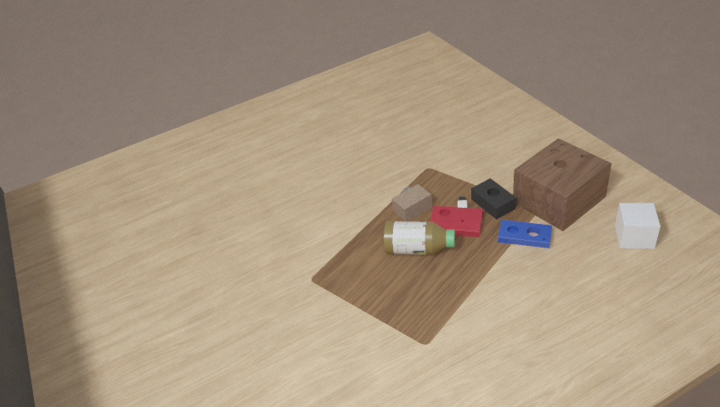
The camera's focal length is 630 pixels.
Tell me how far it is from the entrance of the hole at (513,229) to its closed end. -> 0.8 centimeters
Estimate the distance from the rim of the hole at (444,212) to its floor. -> 0.8 centimeters
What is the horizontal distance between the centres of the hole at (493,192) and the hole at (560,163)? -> 11.4 centimeters
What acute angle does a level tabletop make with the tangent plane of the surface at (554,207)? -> 90 degrees
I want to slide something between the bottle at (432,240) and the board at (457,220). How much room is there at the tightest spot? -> 1.4 centimeters
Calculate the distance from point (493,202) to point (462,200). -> 6.5 centimeters
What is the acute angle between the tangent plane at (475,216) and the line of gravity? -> 90 degrees
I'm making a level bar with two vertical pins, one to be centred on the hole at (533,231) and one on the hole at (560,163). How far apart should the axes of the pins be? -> 11.3 centimeters
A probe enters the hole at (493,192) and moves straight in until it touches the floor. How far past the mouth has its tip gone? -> 1.3 centimeters
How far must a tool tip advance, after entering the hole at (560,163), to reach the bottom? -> 0.9 centimeters
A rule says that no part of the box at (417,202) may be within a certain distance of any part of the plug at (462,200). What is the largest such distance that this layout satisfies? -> 4.7 centimeters
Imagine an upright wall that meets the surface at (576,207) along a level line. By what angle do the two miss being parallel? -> 0 degrees
